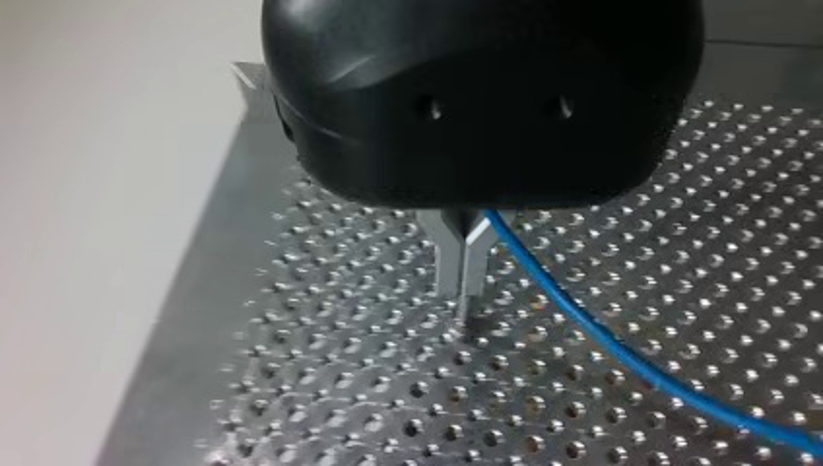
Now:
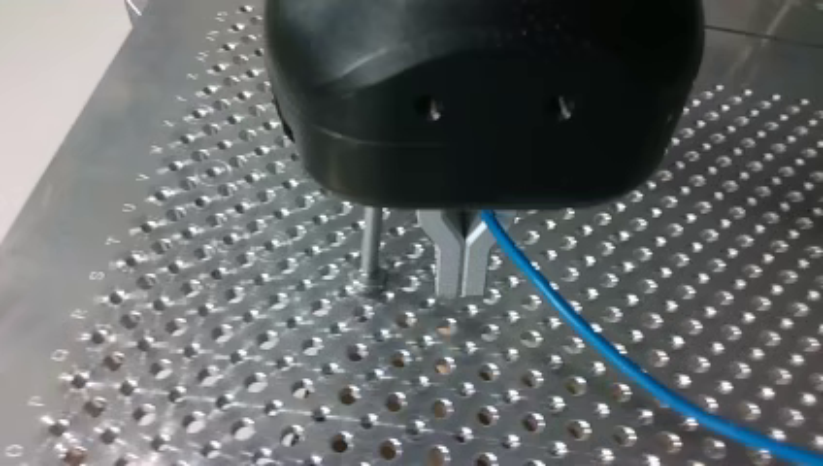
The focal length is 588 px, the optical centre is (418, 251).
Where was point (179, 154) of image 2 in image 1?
[296, 220]
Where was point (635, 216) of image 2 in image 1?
[716, 255]
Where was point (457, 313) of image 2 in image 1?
[547, 357]
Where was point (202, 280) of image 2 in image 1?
[325, 333]
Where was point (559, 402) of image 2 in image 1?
[647, 440]
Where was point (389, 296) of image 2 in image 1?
[484, 342]
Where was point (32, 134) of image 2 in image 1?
[173, 207]
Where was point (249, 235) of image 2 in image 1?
[361, 292]
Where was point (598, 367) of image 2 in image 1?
[683, 407]
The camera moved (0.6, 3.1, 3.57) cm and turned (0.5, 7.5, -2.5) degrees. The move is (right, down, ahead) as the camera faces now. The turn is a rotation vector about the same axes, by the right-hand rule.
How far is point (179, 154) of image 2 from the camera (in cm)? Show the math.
Same point in image 1: (296, 220)
Lens distortion: small
Corrected for the turn = (296, 220) rotated by (-0.5, -7.5, 2.5) degrees = (215, 217)
Parallax in y = 217 - 154 = 63 px
Pixels from centre = 217 - 251 = -34 px
Depth = (focal length * move down - pixels from centre * move ahead) / parallax = (588 * 3.1 - (-34) * 3.57) / 63 = (1822.8 - (-121.38)) / 63 = 1944.18 / 63 = 30.9 cm
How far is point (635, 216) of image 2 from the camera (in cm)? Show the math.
Same point in image 1: (716, 255)
Lens distortion: small
Corrected for the turn = (716, 255) rotated by (-0.5, -7.5, 2.5) degrees = (624, 270)
Parallax in y = 270 - 216 = 54 px
Pixels from centre = 270 - 251 = 19 px
Depth = (focal length * move down - pixels from centre * move ahead) / parallax = (588 * 3.1 - 19 * 3.57) / 54 = (1822.8 - 67.83) / 54 = 1754.97 / 54 = 32.5 cm
